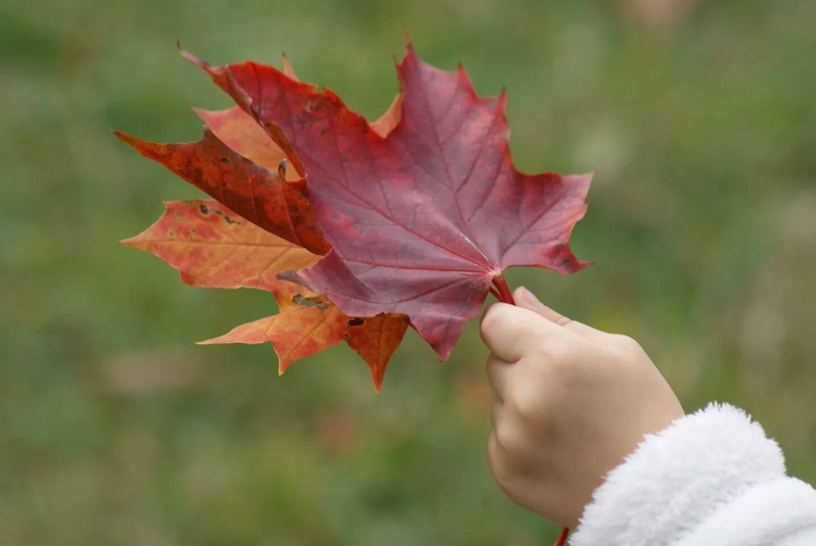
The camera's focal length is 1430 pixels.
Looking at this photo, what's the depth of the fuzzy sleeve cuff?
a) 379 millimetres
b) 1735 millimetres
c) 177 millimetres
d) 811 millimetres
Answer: a
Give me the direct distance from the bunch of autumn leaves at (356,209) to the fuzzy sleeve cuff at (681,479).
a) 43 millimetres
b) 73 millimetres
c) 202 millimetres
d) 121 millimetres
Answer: d
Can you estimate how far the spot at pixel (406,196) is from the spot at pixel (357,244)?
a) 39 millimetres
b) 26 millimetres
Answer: b
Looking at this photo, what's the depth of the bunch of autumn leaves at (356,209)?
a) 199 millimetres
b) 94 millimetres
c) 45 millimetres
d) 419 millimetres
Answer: d
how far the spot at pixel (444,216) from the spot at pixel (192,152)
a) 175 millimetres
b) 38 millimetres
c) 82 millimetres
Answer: c
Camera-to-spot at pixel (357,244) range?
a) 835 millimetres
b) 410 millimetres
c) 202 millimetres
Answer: b
